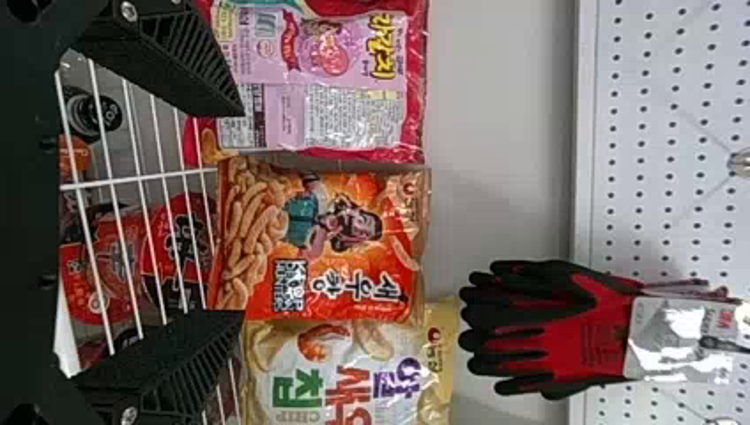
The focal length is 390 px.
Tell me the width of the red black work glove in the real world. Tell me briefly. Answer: Close to 13.7 cm.
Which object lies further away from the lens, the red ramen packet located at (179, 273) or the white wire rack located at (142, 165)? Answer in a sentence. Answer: I'd go with the white wire rack.
